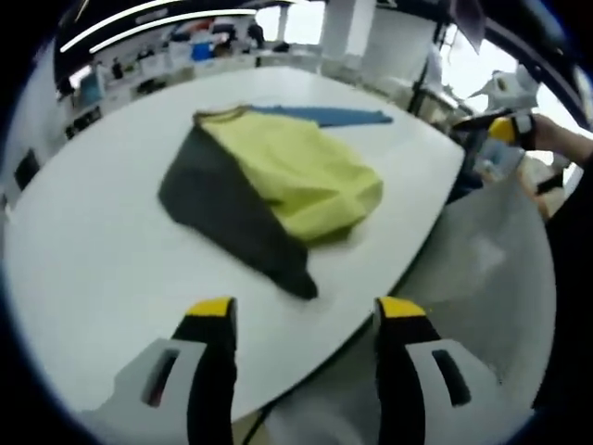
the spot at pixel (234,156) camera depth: 27 cm.
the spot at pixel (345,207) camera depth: 22 cm.
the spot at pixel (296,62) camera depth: 206 cm.
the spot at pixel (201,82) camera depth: 68 cm.
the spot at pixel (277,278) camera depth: 18 cm.
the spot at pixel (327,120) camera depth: 45 cm.
